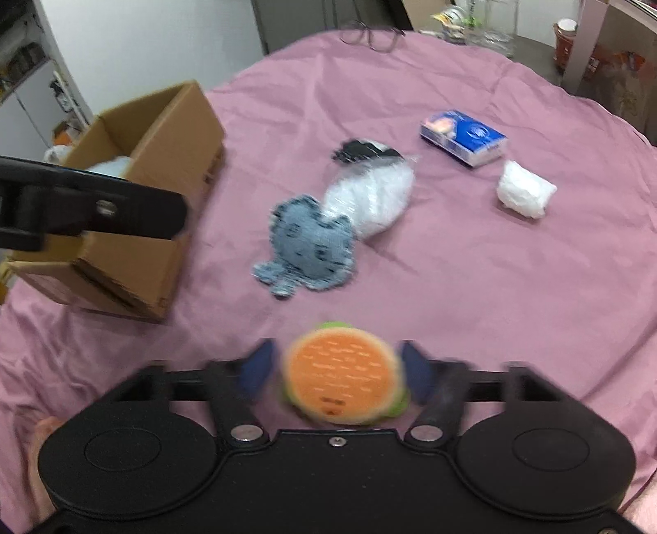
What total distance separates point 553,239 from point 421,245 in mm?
108

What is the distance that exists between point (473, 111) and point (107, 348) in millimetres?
446

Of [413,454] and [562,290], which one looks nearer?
[413,454]

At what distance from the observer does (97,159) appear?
25.4cm

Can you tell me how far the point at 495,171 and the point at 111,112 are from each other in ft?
1.335

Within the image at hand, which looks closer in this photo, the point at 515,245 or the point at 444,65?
the point at 515,245

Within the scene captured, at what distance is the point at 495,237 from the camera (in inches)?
7.81

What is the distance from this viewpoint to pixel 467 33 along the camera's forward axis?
490 millimetres

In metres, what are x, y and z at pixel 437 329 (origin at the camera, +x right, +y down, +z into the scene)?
(0.059, 0.034, 0.171)

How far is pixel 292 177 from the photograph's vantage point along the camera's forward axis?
261 millimetres

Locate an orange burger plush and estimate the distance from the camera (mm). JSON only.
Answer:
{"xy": [343, 380], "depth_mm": 139}

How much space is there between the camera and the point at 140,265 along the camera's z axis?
0.178m

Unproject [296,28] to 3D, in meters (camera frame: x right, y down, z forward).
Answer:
(-0.191, -1.131, 1.090)

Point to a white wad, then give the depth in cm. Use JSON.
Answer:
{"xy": [526, 194], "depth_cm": 18.6}

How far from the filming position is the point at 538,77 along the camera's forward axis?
324mm

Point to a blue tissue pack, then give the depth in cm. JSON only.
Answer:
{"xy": [464, 138], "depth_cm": 23.9}

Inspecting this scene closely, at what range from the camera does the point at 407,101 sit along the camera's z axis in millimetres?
314

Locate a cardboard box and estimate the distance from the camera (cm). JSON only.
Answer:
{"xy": [164, 136], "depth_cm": 19.2}

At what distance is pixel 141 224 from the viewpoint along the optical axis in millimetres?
89

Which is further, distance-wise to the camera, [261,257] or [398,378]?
[261,257]

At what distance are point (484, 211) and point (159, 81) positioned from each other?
1418 mm
